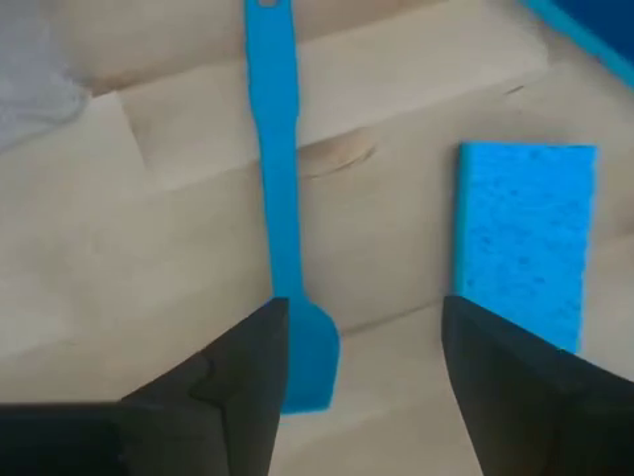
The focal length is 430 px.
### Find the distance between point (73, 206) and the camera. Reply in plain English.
As far as I can tell, point (73, 206) is 18.7 cm from the camera.

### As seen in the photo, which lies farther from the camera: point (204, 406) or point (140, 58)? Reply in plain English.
Comparing point (140, 58) and point (204, 406), the more distant object is point (140, 58).

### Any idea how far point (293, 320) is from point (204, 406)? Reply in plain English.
distance from point (293, 320) to point (204, 406) is roughly 14.0 cm

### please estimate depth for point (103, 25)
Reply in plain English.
In this image, the depth of point (103, 25) is roughly 17.7 cm.

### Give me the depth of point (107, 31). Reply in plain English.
Measured from the camera, point (107, 31) is 17.7 cm away.

